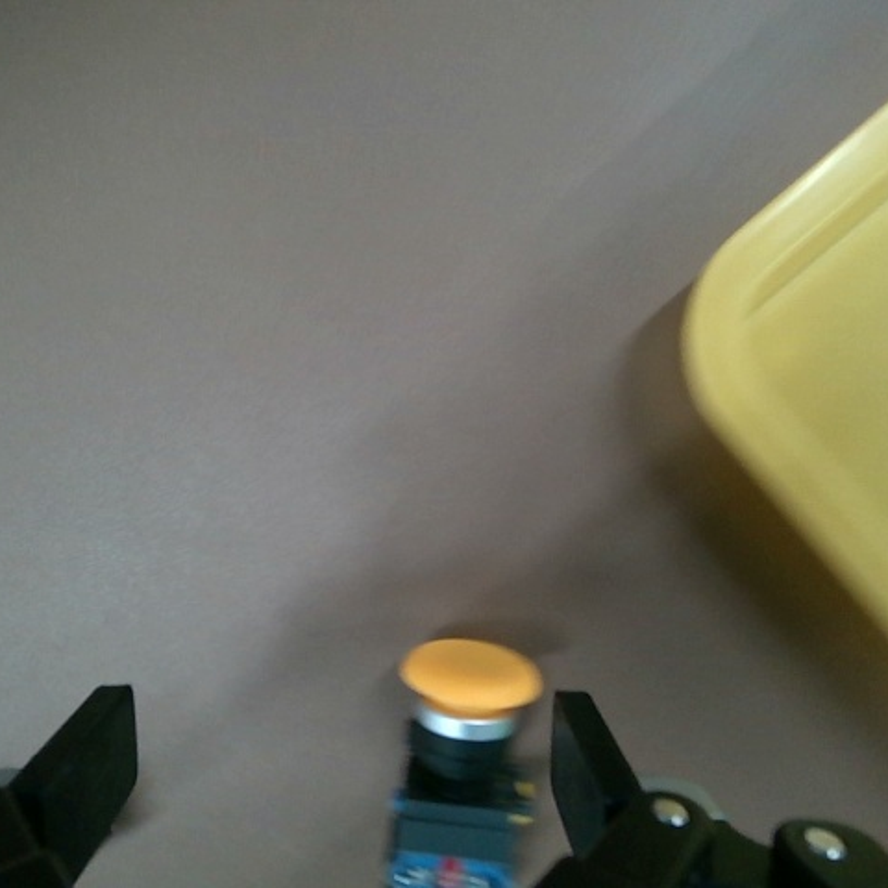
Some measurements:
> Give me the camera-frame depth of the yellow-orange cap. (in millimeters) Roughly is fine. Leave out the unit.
206
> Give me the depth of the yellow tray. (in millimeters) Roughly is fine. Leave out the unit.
217
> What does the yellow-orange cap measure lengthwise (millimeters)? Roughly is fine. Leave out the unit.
41
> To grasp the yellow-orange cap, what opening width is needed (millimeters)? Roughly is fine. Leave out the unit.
23
